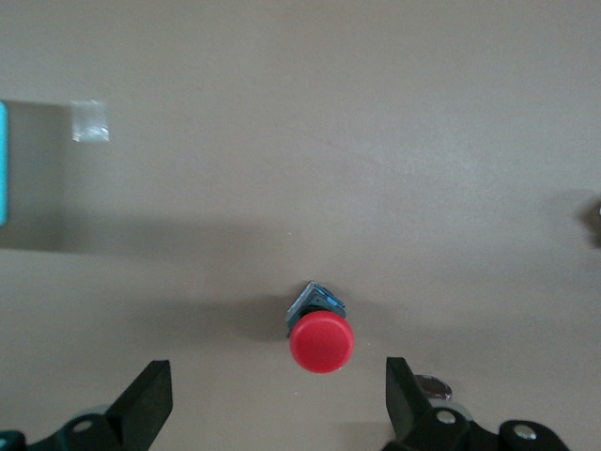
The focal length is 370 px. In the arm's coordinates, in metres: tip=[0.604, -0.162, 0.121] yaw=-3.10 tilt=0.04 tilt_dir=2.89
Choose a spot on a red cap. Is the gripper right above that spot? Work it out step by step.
Red cap: at (321, 341)
Going straight down, the gripper lands at: (284, 292)
Offset right in the picture ≈ 0.023 m
Offset up in the picture ≈ -0.010 m
Picture right, in the arm's axes = (cos(yaw), sin(yaw)) = (cos(-3.10), sin(-3.10)) = (-0.999, -0.042)
Picture up, in the arm's axes = (-sin(yaw), cos(yaw)) = (0.042, -0.999)
Move = offset right × picture right + offset up × picture up = 0.023 × (-0.999, -0.042) + (-0.010) × (0.042, -0.999) = (-0.023, 0.009) m
Goal = tip + move = (0.604, -0.162) + (-0.023, 0.009) = (0.581, -0.153) m
Length of the move = √((-0.023)² + 0.009²) = 0.025 m
Lined up (within 0.02 m)? 0.025 ≥ 0.02, so no
